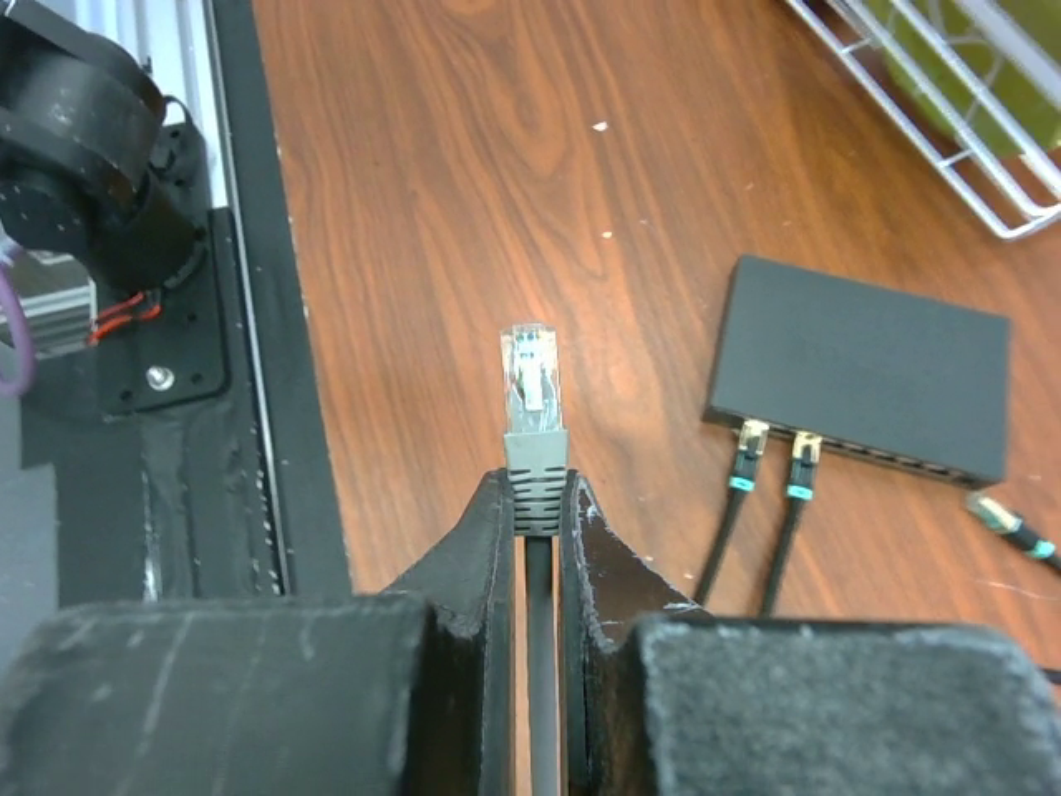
**If the plug were put where the switch port is and the switch port where the plug is, would the switch port be moving toward the camera?**
yes

**Would pushing the flat matte-black switch to the left, as seen from the camera, move it toward the plug?**
yes

**A gripper starting at the camera moves straight at a fixed speed. Which of the plug or the flat matte-black switch takes more time to reach?**
the flat matte-black switch

**Which side should I shove the flat matte-black switch from, right or left, so it slides out of the frame across the closer side edge?**
left

**If the plug started tipping sideways toward the switch port, which side of the plug, left or right as the camera sees it, would need a brace?**
right

**Counting pixel columns from the left edge, does the switch port come before the middle column?**
no

